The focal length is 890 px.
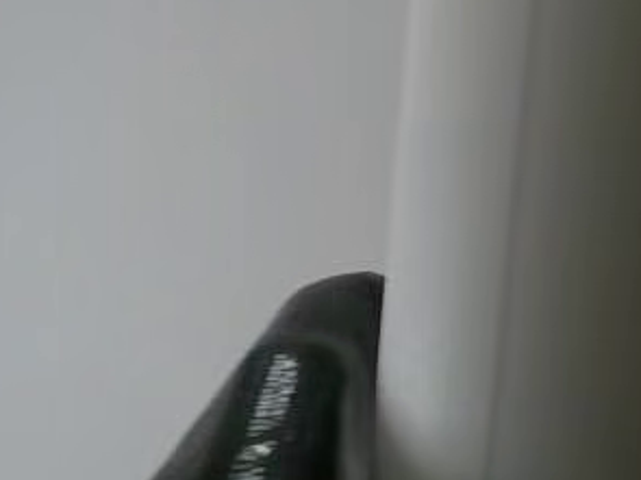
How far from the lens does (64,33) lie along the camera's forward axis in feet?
2.864

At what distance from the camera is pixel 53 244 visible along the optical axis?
0.888 meters

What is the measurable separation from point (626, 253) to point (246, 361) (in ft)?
0.106

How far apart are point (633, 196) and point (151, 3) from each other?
31.83 inches

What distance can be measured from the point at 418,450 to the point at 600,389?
0.014 m

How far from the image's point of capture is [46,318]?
894 mm

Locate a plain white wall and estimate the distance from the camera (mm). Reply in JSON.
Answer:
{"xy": [88, 94], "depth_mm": 862}

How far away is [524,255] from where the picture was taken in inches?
2.37

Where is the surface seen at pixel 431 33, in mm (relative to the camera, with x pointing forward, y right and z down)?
(63, 8, -15)

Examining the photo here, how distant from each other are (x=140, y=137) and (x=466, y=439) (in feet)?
2.602

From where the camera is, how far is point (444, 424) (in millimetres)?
63

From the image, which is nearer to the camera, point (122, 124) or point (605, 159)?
point (605, 159)

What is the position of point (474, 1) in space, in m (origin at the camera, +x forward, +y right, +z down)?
(0.060, 0.011, -0.016)

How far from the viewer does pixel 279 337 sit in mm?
75

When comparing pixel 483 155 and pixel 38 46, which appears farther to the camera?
pixel 38 46

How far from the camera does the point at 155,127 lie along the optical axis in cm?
82.1

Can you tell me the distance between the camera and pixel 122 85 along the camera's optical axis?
838 mm
